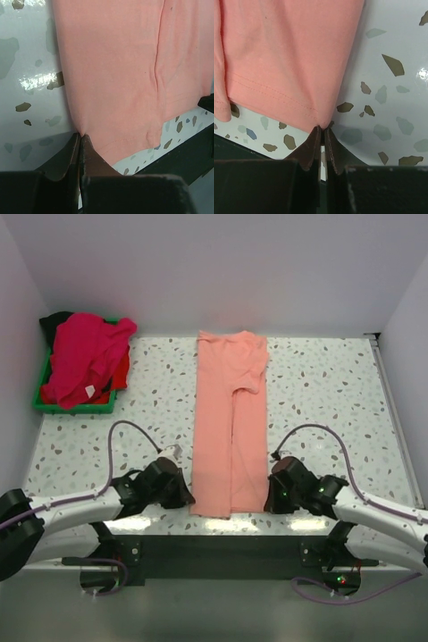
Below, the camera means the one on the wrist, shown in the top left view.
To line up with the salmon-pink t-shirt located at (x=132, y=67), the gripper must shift right.
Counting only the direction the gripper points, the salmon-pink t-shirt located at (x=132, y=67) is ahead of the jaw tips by 0.050m.
